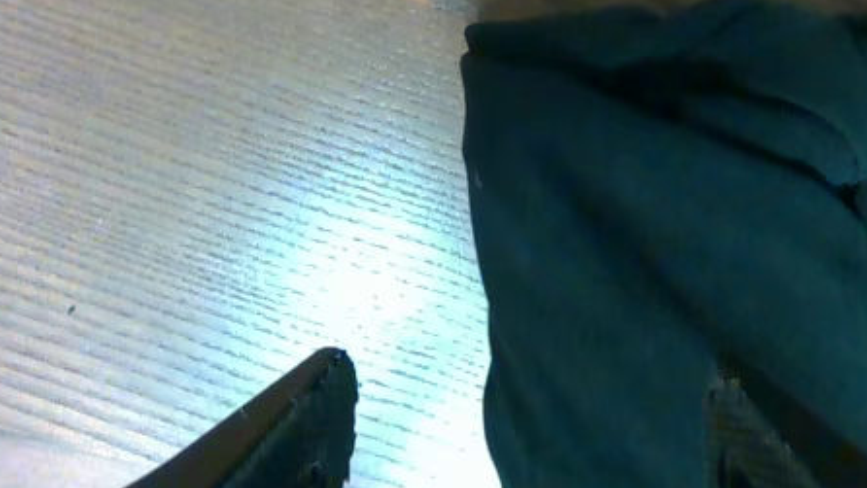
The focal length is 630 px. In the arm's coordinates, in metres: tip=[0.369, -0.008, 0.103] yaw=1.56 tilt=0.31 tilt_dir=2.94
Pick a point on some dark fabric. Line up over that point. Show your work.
Dark fabric: at (677, 135)
Where the gripper would land: (498, 223)
Offset right in the picture: about 0.049 m
Offset up in the picture: about 0.029 m
Picture right, in the arm's axes = (cos(yaw), sin(yaw)) = (cos(1.56), sin(1.56)) = (0.011, 1.000)
Picture up, in the arm's axes = (-sin(yaw), cos(yaw)) = (-1.000, 0.011)
Move = offset right * picture right + offset up * picture up = 0.049 * (0.011, 1.000) + 0.029 * (-1.000, 0.011) = (-0.028, 0.049) m
Target = tip + move = (0.369, -0.008) + (-0.028, 0.049) = (0.341, 0.041) m
Length of the move = sqrt((-0.028)^2 + 0.049^2) = 0.056 m
Lined up before moving (within 0.02 m)? 0.056 >= 0.02, so no
